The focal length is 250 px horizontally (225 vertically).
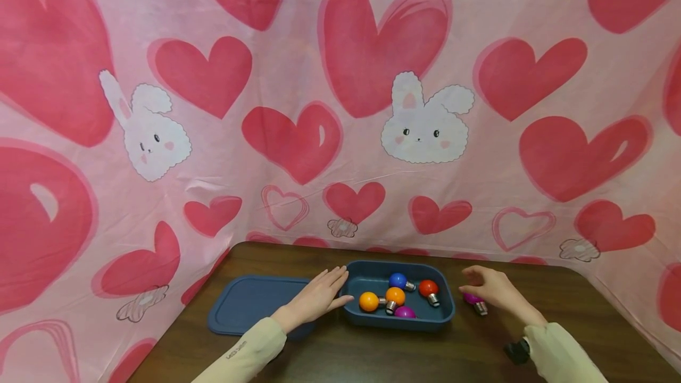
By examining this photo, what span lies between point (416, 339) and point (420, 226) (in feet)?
0.931

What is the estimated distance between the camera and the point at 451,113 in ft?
1.617

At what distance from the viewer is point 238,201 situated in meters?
0.658

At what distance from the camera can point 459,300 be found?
0.596m

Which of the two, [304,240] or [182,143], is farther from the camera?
[304,240]

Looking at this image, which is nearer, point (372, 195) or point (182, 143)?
point (182, 143)

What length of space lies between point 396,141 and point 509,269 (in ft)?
1.898

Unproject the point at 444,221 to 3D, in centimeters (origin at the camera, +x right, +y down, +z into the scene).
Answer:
(26.8, 9.0, 64.0)

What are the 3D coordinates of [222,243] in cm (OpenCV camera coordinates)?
(-32.3, 16.1, 66.9)

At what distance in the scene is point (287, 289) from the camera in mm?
631

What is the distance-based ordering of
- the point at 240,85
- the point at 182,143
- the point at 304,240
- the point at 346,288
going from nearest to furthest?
the point at 240,85, the point at 182,143, the point at 346,288, the point at 304,240

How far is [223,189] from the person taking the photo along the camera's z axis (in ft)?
1.940

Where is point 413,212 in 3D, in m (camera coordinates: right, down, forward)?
(0.185, 0.062, 0.632)

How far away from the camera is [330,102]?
20.37 inches

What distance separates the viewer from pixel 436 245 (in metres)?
0.703

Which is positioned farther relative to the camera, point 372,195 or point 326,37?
point 372,195

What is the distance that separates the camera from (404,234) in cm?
68.3

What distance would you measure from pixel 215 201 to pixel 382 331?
508 millimetres

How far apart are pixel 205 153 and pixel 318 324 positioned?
0.487 m

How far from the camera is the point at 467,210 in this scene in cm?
61.8

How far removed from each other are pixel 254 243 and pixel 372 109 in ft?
1.955

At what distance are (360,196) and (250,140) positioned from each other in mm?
304

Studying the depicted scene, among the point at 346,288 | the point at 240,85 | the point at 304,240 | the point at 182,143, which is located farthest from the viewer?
the point at 304,240
